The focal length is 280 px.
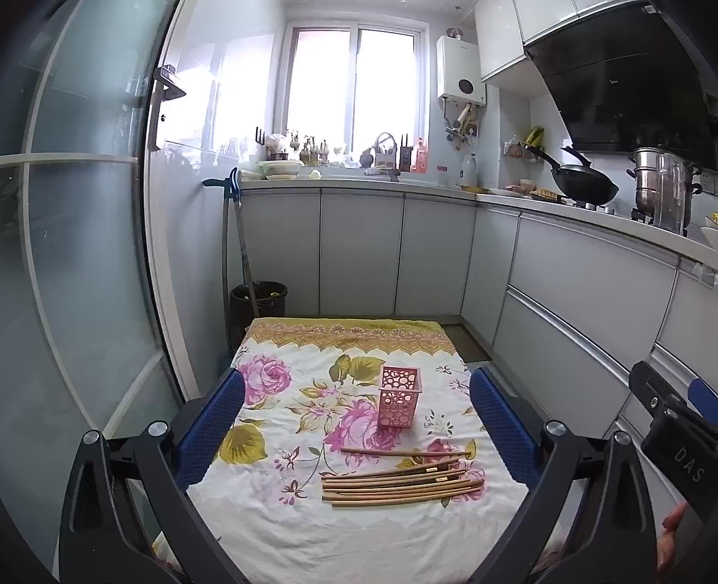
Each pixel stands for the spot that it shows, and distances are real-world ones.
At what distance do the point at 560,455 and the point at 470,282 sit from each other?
148.6 cm

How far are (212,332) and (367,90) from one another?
6.186 feet

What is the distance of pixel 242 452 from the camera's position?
1.295 ft

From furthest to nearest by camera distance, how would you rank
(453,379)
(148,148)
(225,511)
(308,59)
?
(308,59)
(453,379)
(148,148)
(225,511)

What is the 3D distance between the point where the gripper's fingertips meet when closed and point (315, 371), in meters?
0.547

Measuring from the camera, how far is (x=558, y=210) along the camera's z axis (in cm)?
71.7

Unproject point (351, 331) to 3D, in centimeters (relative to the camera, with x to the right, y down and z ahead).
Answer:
(-2.3, 11.4, 82.6)

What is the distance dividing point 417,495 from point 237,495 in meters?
0.280

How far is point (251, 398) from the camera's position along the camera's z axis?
53.6 cm

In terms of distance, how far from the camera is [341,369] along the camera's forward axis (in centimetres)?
66.4

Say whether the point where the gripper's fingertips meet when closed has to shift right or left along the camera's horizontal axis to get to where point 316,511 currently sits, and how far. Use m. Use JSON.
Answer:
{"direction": "left", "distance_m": 0.062}

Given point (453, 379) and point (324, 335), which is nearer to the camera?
point (453, 379)

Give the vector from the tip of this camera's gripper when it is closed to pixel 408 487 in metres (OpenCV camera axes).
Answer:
(0.079, 0.272, 0.225)

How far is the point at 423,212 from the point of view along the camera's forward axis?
131.7cm

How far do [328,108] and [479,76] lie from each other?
112.7 centimetres

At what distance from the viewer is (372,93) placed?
5.412 feet

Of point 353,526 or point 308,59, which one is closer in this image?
point 353,526

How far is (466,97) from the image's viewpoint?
1430mm

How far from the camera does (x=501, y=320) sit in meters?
1.126

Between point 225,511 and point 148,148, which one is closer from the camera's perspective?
point 225,511

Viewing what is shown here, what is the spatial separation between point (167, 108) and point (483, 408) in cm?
62.3

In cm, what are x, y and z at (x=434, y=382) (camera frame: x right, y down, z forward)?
(18.2, 21.4, 62.6)

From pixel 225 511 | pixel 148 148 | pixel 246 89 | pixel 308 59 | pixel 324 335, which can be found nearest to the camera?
pixel 225 511

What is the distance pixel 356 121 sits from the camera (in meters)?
1.723

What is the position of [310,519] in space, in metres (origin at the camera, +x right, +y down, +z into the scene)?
(-0.069, 0.324, 0.296)

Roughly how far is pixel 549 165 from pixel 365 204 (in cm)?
121.6

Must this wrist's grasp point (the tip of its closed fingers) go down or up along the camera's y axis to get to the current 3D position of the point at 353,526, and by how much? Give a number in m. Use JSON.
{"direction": "down", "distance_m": 0.296}
